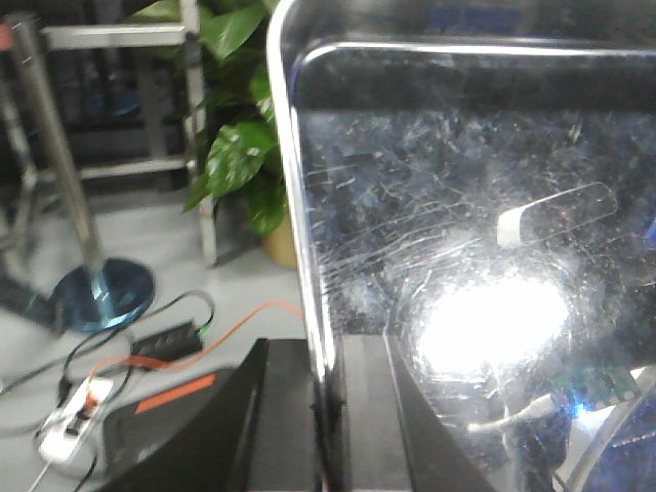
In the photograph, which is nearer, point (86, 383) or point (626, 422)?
point (626, 422)

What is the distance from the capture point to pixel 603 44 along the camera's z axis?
216mm

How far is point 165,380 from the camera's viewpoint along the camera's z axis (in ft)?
4.158

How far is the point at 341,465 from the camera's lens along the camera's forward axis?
0.260 feet

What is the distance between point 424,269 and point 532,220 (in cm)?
5.0

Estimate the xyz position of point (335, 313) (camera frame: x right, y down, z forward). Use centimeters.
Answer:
(0.6, 2.8, 15.5)

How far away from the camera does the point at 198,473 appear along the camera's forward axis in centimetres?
7.2

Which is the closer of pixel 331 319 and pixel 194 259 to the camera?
pixel 331 319

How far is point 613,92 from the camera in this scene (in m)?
0.216

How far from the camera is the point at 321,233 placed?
163 mm

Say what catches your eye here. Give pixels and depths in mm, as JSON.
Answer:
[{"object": "white power strip", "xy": [69, 417], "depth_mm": 1196}, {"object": "silver steel tray", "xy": [460, 205], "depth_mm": 178}]

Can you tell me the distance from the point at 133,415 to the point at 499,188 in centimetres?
123.0

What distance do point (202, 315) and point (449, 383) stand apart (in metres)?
1.301

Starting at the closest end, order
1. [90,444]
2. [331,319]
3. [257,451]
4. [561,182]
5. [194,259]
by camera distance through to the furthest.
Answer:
[257,451]
[331,319]
[561,182]
[90,444]
[194,259]

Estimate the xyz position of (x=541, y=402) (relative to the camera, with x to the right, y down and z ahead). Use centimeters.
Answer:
(7.2, 5.7, 16.2)

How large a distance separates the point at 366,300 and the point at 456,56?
4.15 inches

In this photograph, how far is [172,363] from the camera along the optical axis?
128.6 centimetres

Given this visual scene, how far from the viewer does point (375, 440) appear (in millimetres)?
79
